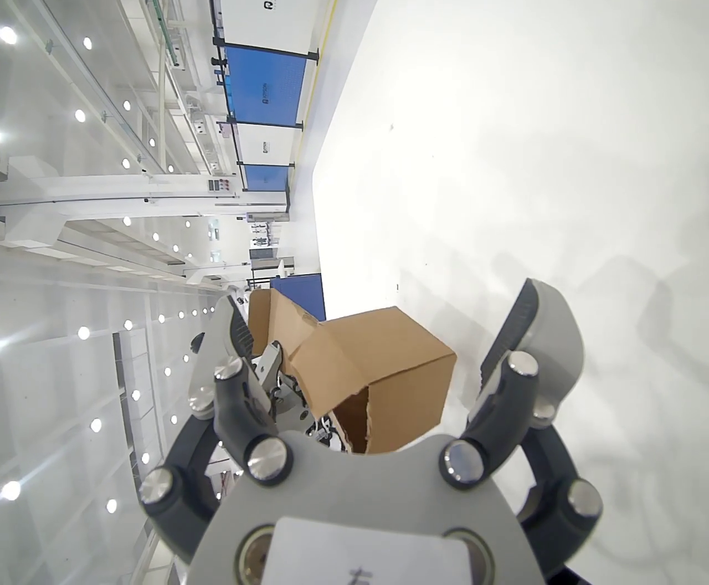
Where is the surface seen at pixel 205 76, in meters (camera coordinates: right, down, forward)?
(-2.702, -3.522, 4.325)

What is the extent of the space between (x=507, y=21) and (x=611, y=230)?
0.16 metres

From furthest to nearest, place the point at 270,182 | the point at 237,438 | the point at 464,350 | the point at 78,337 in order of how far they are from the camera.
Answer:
1. the point at 270,182
2. the point at 78,337
3. the point at 464,350
4. the point at 237,438

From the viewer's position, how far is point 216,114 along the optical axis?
489.8 cm

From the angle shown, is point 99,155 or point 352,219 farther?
point 99,155

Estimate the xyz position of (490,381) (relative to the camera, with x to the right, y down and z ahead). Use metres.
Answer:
(0.038, 0.030, 0.079)

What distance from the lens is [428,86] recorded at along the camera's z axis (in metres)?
0.27

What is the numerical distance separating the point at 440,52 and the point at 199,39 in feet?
18.68

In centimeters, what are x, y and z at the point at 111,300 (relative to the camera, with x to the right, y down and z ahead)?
(-433.7, 33.8, 432.1)

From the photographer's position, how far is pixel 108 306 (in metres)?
4.21

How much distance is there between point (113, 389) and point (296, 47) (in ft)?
18.59

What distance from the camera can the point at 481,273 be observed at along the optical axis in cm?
22.3

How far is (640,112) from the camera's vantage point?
0.12m

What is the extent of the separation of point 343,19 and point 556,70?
11.025ft

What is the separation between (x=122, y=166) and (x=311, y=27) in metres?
3.95

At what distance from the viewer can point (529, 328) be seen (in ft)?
0.27

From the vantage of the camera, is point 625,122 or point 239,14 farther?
point 239,14

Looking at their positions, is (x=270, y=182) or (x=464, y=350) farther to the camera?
(x=270, y=182)

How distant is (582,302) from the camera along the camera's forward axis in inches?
6.04

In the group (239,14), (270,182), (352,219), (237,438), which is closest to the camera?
(237,438)

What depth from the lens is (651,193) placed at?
0.392ft

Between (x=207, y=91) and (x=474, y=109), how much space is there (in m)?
6.12

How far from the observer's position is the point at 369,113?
1.316 feet
